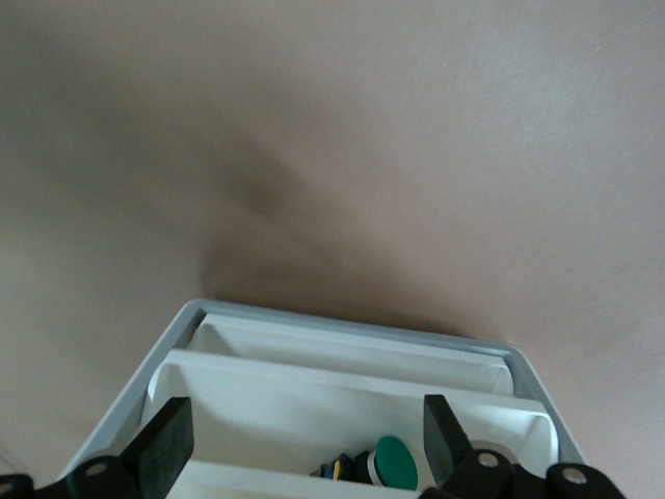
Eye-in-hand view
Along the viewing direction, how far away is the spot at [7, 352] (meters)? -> 0.382 m
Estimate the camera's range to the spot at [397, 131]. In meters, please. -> 0.269 m
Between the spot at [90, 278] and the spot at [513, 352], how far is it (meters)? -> 0.356 m
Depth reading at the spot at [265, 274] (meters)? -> 0.324 m
